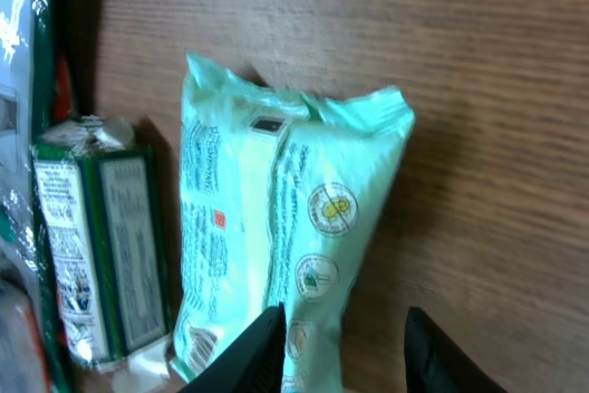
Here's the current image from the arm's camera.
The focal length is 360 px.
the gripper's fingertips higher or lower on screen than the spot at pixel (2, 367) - higher
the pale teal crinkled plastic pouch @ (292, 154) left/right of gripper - left
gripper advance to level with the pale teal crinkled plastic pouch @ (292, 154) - 17 mm
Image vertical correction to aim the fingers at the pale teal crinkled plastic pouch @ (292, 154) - up
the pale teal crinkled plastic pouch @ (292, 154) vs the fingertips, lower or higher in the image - higher
